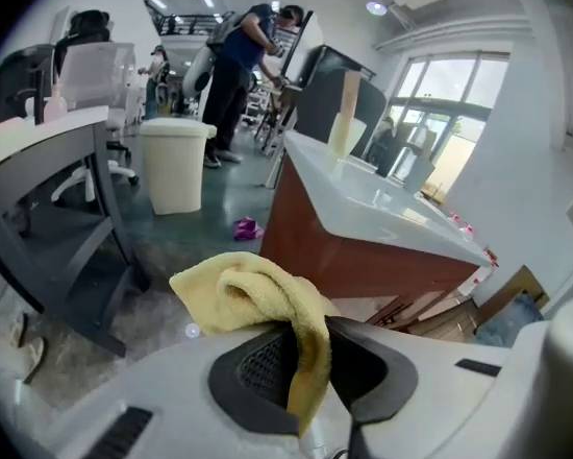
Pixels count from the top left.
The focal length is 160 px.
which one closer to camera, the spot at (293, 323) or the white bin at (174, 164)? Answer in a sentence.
Of the spot at (293, 323) and the white bin at (174, 164), the camera is closer to the spot at (293, 323).
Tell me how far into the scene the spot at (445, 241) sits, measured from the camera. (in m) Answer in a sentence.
From the viewpoint of this photo, the spot at (445, 241) is 0.131 m away.
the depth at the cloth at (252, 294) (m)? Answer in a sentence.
Seen from the camera, the cloth at (252, 294) lies at a depth of 0.081 m.
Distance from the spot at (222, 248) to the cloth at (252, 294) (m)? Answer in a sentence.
As the crow flies, the cloth at (252, 294) to the spot at (222, 248) is 0.621 m.
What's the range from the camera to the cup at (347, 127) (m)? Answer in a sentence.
Looking through the camera, the cup at (347, 127) is about 0.329 m away.
